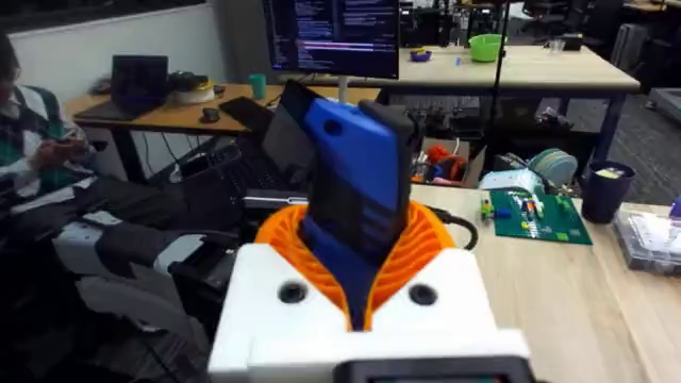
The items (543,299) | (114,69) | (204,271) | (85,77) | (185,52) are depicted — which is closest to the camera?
(204,271)

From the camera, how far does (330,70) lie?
64.41 inches

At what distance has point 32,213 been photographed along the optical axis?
1.476 meters

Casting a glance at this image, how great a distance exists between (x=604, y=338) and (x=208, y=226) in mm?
721

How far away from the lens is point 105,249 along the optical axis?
16.53 inches

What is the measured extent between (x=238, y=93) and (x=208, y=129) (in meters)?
0.512

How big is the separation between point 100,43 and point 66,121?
3.389 feet

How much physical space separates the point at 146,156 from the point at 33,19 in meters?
1.073

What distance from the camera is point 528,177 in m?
0.849

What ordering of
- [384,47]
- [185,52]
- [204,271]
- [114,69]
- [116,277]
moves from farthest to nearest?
[185,52] > [114,69] > [384,47] > [116,277] > [204,271]

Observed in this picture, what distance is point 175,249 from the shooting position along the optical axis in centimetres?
40.2

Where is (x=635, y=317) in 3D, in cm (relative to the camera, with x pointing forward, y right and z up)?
(55.5, 41.6, -18.8)

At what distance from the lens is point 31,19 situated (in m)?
2.061

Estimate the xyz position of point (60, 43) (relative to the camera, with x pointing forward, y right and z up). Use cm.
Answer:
(219.6, -160.9, 81.0)

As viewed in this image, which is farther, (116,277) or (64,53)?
(64,53)

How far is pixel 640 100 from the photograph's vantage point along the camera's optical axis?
418.8cm

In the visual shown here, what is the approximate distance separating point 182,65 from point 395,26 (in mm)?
2353

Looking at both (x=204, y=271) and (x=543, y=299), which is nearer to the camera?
(x=204, y=271)

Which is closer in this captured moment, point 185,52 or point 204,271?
point 204,271

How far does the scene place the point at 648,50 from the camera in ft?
14.609

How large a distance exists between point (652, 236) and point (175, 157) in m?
3.169

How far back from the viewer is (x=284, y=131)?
99.5cm

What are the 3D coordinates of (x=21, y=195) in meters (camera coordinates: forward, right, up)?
(1.469, -1.221, -0.035)
